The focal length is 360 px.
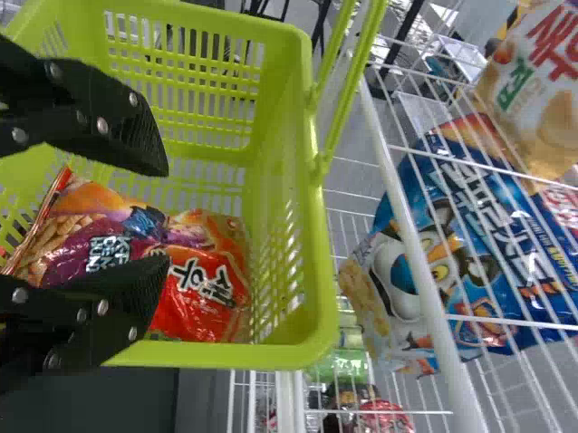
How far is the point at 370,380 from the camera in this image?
0.71 meters

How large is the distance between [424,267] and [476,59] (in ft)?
7.28

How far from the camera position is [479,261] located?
37.3 centimetres

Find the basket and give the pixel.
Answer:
(262, 355)

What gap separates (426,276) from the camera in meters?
0.23

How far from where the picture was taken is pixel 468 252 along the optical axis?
0.38 m

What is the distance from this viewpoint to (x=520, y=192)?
1.202ft

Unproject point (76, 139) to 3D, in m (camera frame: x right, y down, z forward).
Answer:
(-0.075, -0.027, 0.126)

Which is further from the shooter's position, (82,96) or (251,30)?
(251,30)

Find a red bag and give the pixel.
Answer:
[203, 293]

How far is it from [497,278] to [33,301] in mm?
386

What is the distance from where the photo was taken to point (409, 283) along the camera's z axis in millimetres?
428

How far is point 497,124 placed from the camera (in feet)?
1.31

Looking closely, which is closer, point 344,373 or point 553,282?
point 553,282

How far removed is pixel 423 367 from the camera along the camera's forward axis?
45.5 centimetres

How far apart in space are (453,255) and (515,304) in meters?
0.08

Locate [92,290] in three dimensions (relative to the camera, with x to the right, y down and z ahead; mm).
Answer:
(-71, 27, 129)

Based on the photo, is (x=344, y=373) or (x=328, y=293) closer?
(x=328, y=293)

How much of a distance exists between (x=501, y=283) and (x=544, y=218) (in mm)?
77
